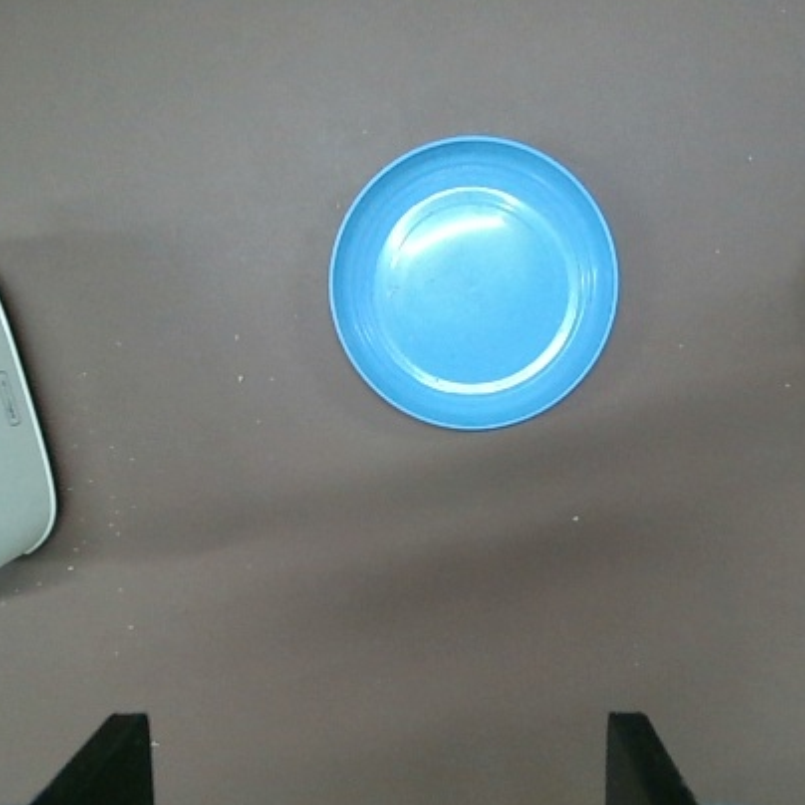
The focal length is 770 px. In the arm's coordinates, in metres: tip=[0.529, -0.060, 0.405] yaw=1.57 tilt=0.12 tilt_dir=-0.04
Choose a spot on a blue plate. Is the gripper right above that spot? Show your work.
Blue plate: at (475, 268)
Going straight down, the gripper lands at: (419, 409)
Error right in the picture ≈ 0.041 m
Error up in the picture ≈ 0.098 m
Picture right, in the arm's axes = (cos(yaw), sin(yaw)) = (cos(1.57), sin(1.57)) = (0.001, 1.000)
Picture up, in the arm's axes = (-sin(yaw), cos(yaw)) = (-1.000, 0.001)
Move = error right * picture right + error up * picture up = 0.041 * (0.001, 1.000) + 0.098 * (-1.000, 0.001) = (-0.098, 0.041) m
Goal = tip + move = (0.529, -0.060) + (-0.098, 0.041) = (0.431, -0.019) m
Distance to move = sqrt((-0.098)^2 + 0.041^2) = 0.106 m
Lined up (within 0.02 m)? 0.106 >= 0.02, so no
